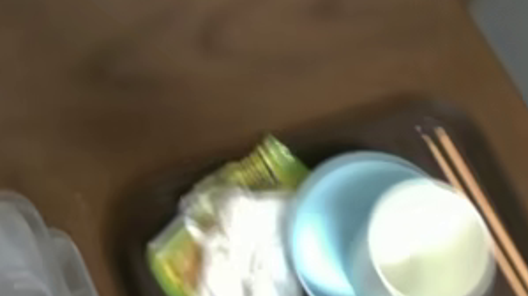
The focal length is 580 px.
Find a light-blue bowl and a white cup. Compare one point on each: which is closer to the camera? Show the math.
Light-blue bowl: pixel (354, 177), depth ≈ 40.0 cm
White cup: pixel (424, 261), depth ≈ 34.2 cm
Compare the depths: 34.2 < 40.0
Closer to the camera: white cup
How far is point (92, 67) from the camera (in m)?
0.44
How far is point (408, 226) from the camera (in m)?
0.34
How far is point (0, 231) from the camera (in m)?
0.39
